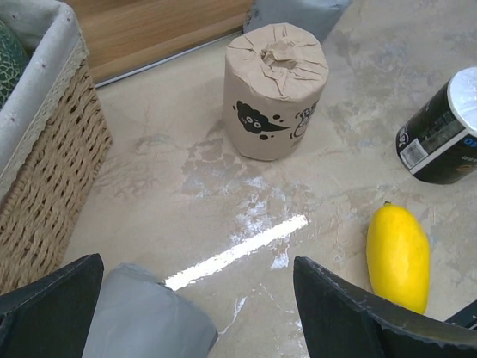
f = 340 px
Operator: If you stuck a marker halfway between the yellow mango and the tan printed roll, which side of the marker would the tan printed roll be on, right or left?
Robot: Left
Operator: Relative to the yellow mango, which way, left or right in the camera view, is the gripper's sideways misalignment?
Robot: Left
